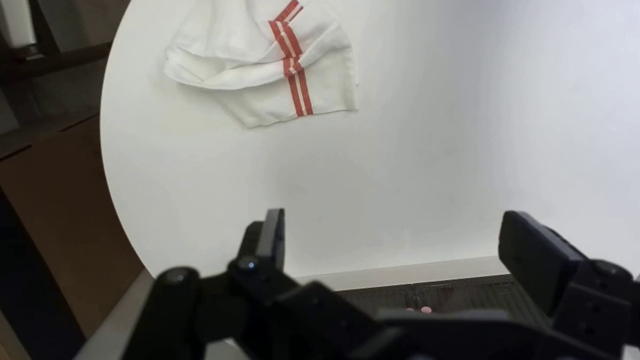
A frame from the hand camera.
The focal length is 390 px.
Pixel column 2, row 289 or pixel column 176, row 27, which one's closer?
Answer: pixel column 176, row 27
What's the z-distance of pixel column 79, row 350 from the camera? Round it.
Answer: 118 cm
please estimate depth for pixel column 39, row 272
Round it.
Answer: 105 cm
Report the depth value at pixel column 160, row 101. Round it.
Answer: 61 cm
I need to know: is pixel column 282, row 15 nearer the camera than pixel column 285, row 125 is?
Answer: yes
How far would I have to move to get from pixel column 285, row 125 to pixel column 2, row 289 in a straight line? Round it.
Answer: 87 cm
